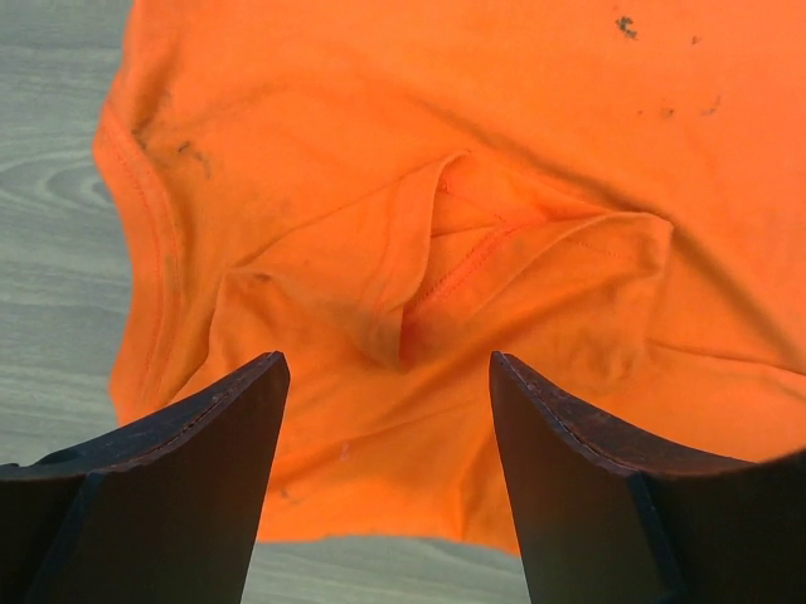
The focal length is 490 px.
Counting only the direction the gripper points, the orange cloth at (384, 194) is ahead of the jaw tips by 8.6 cm.
